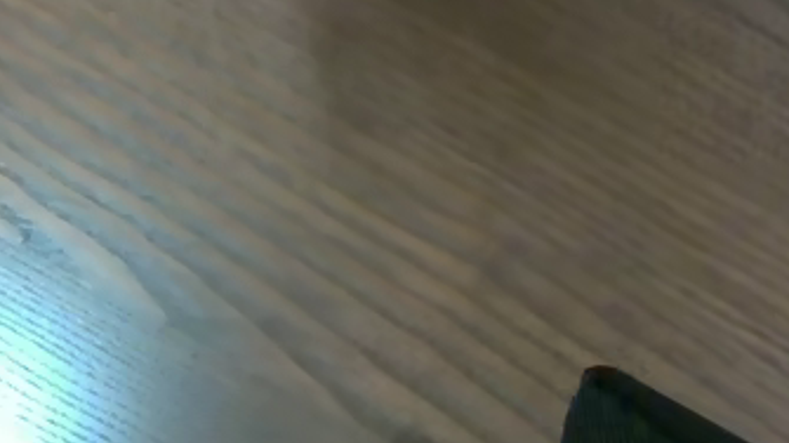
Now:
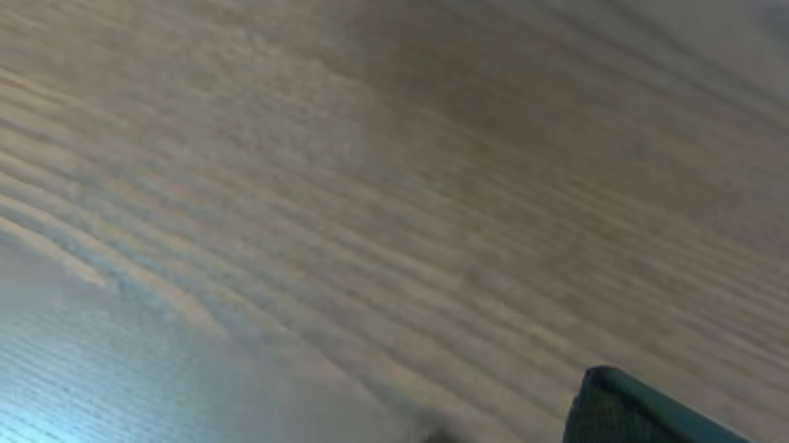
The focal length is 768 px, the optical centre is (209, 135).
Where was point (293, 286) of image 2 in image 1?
[254, 259]
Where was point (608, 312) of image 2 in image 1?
[660, 330]
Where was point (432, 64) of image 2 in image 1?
out of view
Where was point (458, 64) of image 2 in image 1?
out of view
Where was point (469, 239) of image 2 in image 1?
[495, 219]
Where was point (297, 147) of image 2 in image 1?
[281, 73]
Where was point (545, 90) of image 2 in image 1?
[629, 27]
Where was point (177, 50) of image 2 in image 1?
out of view
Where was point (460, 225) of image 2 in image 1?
[485, 199]
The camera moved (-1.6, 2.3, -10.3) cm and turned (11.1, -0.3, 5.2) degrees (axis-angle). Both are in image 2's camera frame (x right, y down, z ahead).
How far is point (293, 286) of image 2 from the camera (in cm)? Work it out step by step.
Match in image 1: (254, 259)
Lens distortion: small
With the camera's turn undone = (254, 259) rotated by (-11.1, 0.3, -5.2) degrees = (279, 413)
Parallax in y = 413 - 286 = 127 px
Pixels from centre = 413 - 135 = 278 px
Depth = (focal length × move down - pixels from centre × move ahead) / parallax = (768 × 2.3 - 278 × (-10.3)) / 127 = (1766.4 - (-2863.4)) / 127 = 4629.8 / 127 = 36.5 cm
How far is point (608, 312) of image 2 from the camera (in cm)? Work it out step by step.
Match in image 1: (660, 330)
Lens distortion: small
With the camera's turn undone = (660, 330) rotated by (-11.1, 0.3, -5.2) degrees = (720, 453)
Parallax in y = 453 - 312 = 141 px
Pixels from centre = 453 - 135 = 318 px
Depth = (focal length × move down - pixels from centre × move ahead) / parallax = (768 × 2.3 - 318 × (-10.3)) / 141 = (1766.4 - (-3275.4)) / 141 = 5041.8 / 141 = 35.8 cm
